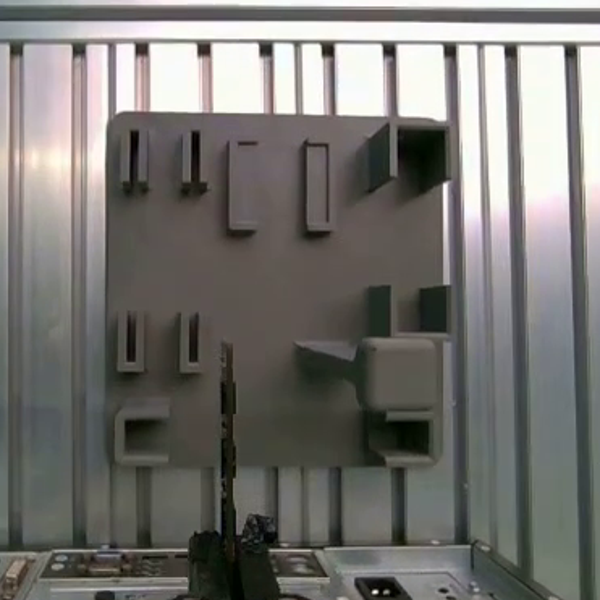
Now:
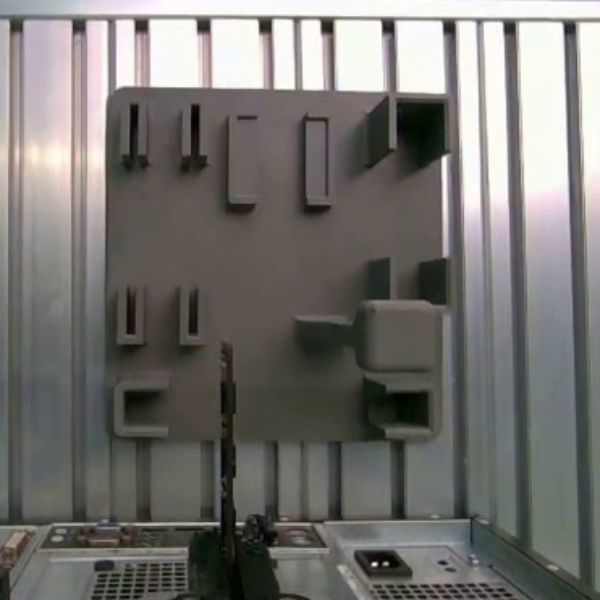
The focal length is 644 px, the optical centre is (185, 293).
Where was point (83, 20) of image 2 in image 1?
[83, 44]
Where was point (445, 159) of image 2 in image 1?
[446, 185]
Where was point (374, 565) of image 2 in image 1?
[375, 593]
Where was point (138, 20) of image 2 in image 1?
[138, 43]
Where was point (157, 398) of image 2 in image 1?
[158, 426]
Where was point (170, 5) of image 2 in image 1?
[170, 29]
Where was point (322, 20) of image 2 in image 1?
[323, 43]
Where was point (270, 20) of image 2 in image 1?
[271, 43]
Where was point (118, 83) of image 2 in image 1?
[118, 107]
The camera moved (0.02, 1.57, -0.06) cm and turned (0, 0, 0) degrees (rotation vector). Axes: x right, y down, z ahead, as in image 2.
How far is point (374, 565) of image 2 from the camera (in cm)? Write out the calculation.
Match in image 1: (375, 593)
Lens distortion: small
With the camera's turn undone = (375, 593) rotated by (0, 0, 0) degrees = (375, 593)
Parallax in y = 593 - 565 = 28 px
Pixels from centre = 593 - 293 = 300 px
Depth = (focal length * move down - pixels from centre * move ahead) / parallax = (644 * 1.57 - 300 * (-0.06)) / 28 = (1011.08 - (-18)) / 28 = 1029.08 / 28 = 36.8 cm
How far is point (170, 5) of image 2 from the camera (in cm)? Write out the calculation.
Match in image 1: (170, 29)
Lens distortion: small
With the camera's turn undone = (170, 29) rotated by (0, 0, 0) degrees = (170, 29)
Parallax in y = 29 - 5 = 24 px
Pixels from centre = 29 - 293 = -264 px
Depth = (focal length * move down - pixels from centre * move ahead) / parallax = (644 * 1.57 - (-264) * (-0.06)) / 24 = (1011.08 - 15.84) / 24 = 995.24 / 24 = 41.5 cm
